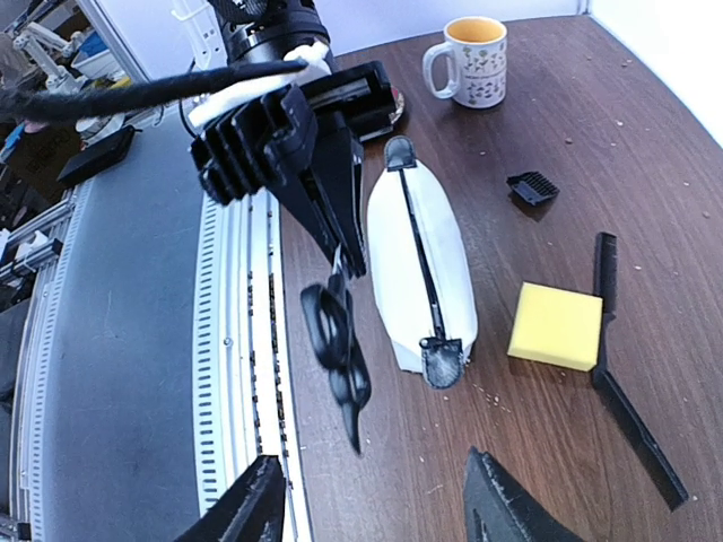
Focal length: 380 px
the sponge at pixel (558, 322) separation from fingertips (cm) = 30
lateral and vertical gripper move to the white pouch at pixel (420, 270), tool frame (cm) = right 4 / down 4
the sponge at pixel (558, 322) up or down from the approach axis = down
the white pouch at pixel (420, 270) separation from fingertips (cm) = 24
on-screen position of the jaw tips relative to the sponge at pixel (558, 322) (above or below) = below
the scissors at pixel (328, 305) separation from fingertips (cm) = 6
